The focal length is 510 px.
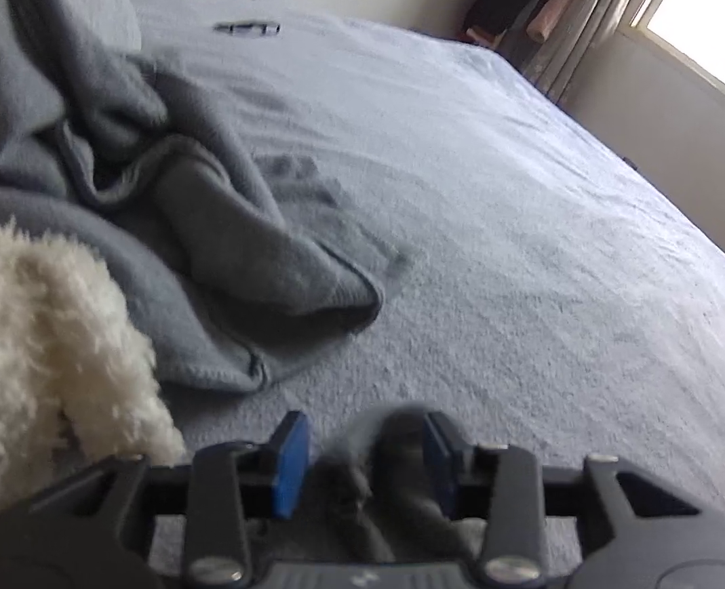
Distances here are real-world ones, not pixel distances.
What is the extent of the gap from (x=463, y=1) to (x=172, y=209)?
2.385 meters

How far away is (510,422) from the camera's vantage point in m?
0.286

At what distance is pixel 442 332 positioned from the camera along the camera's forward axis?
12.66 inches

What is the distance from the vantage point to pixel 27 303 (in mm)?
101

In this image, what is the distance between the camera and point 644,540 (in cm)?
6.0

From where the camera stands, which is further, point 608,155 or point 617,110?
point 617,110

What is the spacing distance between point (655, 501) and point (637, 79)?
2563 millimetres

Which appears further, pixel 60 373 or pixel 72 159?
pixel 72 159

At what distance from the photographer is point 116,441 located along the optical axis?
10.5 centimetres

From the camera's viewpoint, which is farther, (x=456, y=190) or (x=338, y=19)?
(x=338, y=19)

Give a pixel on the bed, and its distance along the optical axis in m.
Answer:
(538, 232), 0.534 m

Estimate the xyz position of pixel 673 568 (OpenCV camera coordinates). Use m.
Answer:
(0.043, 0.038, 0.053)

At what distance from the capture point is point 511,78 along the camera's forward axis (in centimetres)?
133.1

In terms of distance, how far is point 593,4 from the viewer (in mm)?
1850

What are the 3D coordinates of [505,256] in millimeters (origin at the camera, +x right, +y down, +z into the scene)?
(130, -35, 448)

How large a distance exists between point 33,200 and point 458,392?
23.7 centimetres

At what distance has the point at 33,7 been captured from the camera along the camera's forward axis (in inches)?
6.03

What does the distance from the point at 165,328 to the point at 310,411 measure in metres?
0.087
